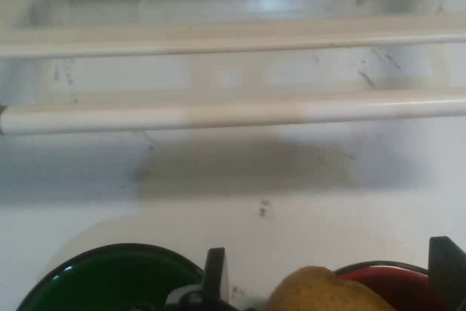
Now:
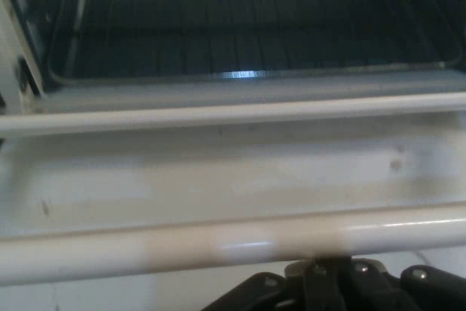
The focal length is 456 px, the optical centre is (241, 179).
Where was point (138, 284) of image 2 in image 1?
[137, 92]
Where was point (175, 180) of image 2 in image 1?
[168, 13]
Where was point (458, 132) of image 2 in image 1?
out of view
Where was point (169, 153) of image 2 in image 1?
out of view
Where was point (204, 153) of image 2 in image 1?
out of view
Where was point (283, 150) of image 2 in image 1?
out of view
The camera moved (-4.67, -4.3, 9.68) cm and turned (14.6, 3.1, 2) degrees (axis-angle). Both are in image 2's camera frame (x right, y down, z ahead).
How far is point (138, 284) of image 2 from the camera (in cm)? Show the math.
In image 1: (137, 92)
Lens distortion: small
With the camera's turn undone = (137, 92) rotated by (-14.6, -3.1, -2) degrees = (111, 213)
Parallax in y = 213 − 284 = -71 px
Pixels from centre = 213 − 179 = 34 px
Depth = (focal length × move down − pixels from centre × move ahead) ÷ parallax = (456 × (-4.3) − 34 × 9.68) ÷ (-71) = (-1960.8 − 329.12) ÷ (-71) = -2289.92 ÷ (-71) = 32.3 cm
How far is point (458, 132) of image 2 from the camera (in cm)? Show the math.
In image 1: out of view, so can't triangulate
Depth by eye ≈ 43.1 cm
